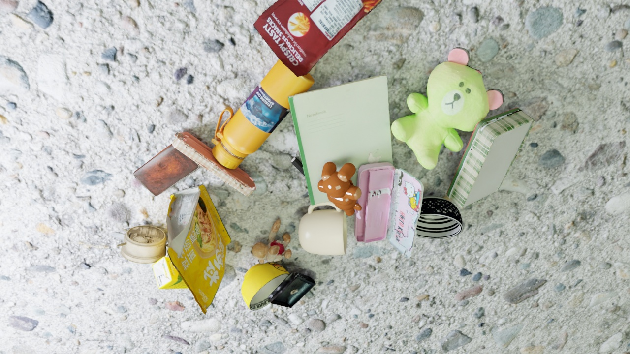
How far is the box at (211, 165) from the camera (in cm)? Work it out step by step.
Endpoints: (175, 136), (254, 191)
Real size ≈ 18.9 cm
Size in pixels = √((254 − 175)² + (191 − 136)²) = 96 px
Focal length ≈ 450 px
Depth = focal length × real size / size in pixels = 450 × 18.9 / 96 = 88.6 cm
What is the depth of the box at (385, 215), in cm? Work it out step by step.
Endpoints: (400, 168), (400, 252)
Real size ≈ 17.3 cm
Size in pixels = 252 − 168 = 84 px
Depth = focal length × real size / size in pixels = 450 × 17.3 / 84 = 92.7 cm
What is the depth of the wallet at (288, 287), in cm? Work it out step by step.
Endpoints: (306, 275), (278, 305)
Real size ≈ 9.4 cm
Size in pixels = √((306 − 278)² + (305 − 275)²) = 41 px
Depth = focal length × real size / size in pixels = 450 × 9.4 / 41 = 103.2 cm
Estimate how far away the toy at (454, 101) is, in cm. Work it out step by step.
Endpoints: (481, 72), (409, 148)
Real size ≈ 19.7 cm
Size in pixels = √((481 − 409)² + (148 − 72)²) = 105 px
Depth = focal length × real size / size in pixels = 450 × 19.7 / 105 = 84.4 cm
